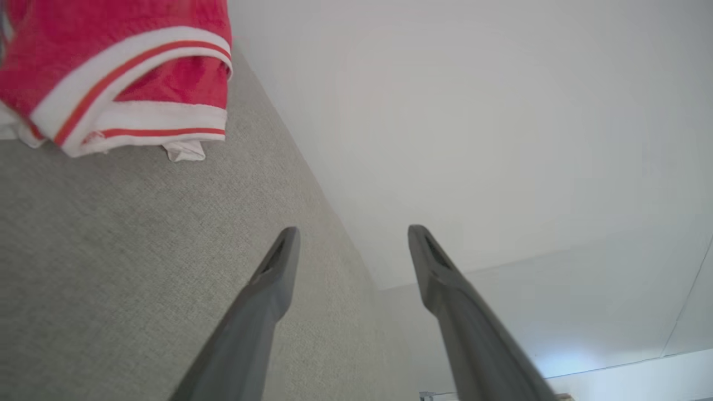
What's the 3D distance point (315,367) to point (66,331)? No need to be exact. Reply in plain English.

Point (315,367) and point (66,331) are 21 centimeters apart.

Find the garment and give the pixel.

(111,66)

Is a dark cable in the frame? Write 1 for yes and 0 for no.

0

